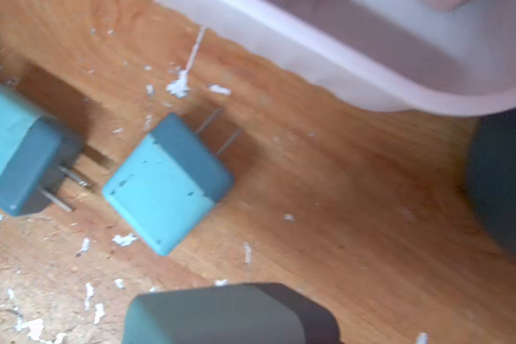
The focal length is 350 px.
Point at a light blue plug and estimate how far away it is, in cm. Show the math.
Pixel: (170, 181)
Endpoints: (130, 223), (205, 146)
Size in the image = sqrt((205 - 130)^2 + (223 - 146)^2) = 107 px
Physical size ≈ 4.4 cm
Distance from the camera = focal length * physical size / size in the image = 350 * 4.4 / 107 = 14.4 cm
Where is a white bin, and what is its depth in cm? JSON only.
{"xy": [393, 33], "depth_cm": 17.6}
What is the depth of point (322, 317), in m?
0.078
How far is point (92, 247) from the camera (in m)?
0.175
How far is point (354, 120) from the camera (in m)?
0.176
